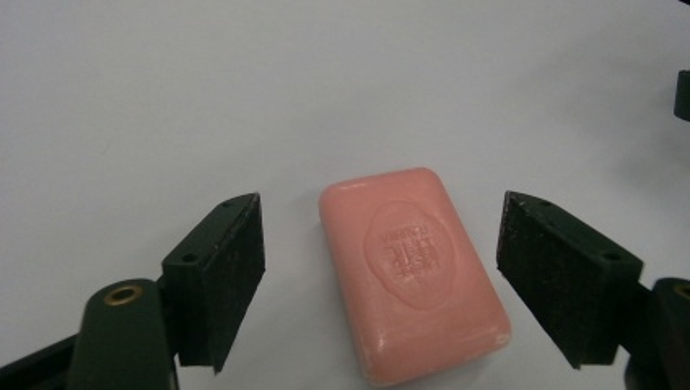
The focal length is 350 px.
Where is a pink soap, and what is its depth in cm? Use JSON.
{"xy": [427, 317], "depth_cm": 11.6}
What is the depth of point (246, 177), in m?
0.177
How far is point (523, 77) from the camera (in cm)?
22.5
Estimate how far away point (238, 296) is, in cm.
8.2
